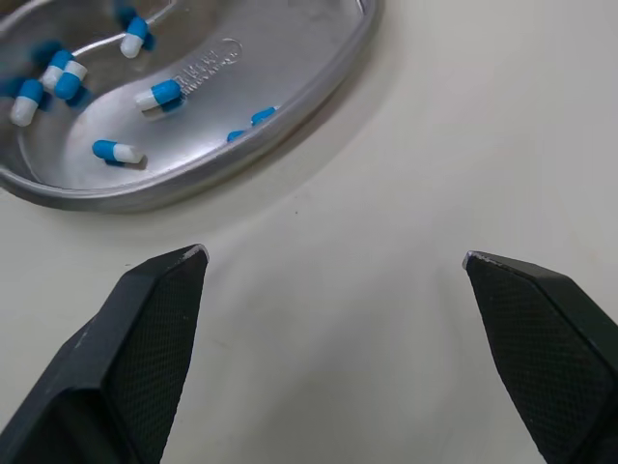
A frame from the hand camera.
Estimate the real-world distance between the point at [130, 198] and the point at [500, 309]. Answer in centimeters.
11.3 cm.
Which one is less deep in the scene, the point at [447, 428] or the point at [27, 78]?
The point at [447, 428].
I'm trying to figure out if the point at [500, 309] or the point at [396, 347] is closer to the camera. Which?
The point at [500, 309].
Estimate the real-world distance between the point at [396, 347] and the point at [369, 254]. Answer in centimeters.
3.3 cm.
